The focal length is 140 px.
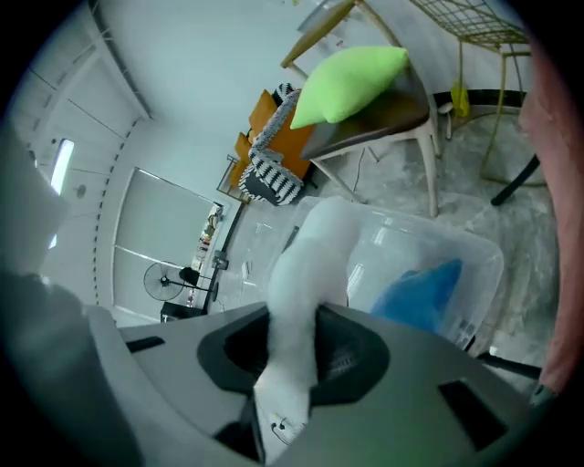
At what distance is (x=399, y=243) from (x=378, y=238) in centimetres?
8.0

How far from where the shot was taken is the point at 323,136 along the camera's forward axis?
36.8 cm

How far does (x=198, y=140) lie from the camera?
2046 mm

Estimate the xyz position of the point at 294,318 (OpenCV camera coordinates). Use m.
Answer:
(-0.001, 0.053, 0.079)

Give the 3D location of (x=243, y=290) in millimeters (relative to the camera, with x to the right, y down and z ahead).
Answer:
(-577, 630, 1416)

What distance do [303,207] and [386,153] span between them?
58.2cm

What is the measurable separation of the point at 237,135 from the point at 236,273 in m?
1.93

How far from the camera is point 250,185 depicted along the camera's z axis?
61.16 inches

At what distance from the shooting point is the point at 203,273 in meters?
2.69

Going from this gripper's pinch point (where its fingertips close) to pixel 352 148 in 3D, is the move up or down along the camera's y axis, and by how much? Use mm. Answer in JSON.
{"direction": "up", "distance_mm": 267}

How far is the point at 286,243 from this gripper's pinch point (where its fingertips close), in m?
0.50

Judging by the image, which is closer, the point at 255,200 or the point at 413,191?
the point at 413,191

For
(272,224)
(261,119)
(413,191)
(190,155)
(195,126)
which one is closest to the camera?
(413,191)

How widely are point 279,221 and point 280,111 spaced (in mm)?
887

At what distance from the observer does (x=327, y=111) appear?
0.21 metres

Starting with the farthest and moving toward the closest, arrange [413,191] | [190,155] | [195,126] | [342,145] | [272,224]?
[190,155] → [195,126] → [272,224] → [413,191] → [342,145]

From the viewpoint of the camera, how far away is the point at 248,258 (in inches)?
63.02

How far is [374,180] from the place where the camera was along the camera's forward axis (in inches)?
25.37

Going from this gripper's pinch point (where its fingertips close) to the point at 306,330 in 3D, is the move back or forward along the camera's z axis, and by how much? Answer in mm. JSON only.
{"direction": "back", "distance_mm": 28}

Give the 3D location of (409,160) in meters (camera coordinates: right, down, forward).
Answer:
(0.550, -0.352, 0.509)

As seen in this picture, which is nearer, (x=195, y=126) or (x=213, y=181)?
(x=195, y=126)

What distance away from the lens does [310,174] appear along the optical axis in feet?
3.74

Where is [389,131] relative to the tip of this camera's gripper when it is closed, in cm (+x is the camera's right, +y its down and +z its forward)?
(18.8, -25.0, 9.3)

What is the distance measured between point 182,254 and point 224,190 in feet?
5.59

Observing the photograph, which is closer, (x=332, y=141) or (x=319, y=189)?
(x=332, y=141)

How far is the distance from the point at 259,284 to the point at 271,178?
0.89 m

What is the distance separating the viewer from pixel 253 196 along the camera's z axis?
2.04 m
